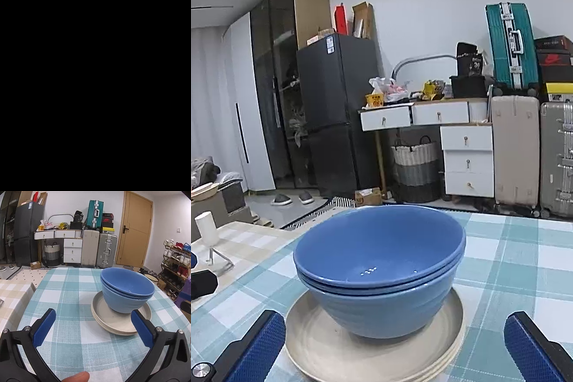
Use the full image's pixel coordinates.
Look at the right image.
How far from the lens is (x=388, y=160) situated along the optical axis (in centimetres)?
249.4

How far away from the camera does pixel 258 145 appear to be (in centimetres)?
327.3

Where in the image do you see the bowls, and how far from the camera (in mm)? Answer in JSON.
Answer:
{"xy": [378, 261], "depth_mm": 354}

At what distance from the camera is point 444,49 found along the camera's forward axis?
7.109 feet

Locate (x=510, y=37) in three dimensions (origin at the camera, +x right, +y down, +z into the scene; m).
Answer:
(0.849, -1.115, 1.472)

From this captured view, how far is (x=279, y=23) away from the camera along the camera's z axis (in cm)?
251.7

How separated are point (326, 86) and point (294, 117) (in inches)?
27.33

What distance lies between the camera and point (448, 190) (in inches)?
81.12

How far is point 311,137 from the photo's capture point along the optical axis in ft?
8.600

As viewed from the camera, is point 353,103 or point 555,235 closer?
point 555,235

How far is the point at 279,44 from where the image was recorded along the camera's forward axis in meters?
2.611

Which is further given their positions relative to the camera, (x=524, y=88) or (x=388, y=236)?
(x=524, y=88)

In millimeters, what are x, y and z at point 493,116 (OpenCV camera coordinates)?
(751, -540, 1679)

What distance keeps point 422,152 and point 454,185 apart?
36.5 cm

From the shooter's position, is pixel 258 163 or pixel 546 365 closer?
pixel 546 365

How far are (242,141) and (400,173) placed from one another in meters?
2.511

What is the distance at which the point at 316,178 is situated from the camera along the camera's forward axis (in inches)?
109.56

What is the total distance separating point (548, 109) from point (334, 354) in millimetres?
1805
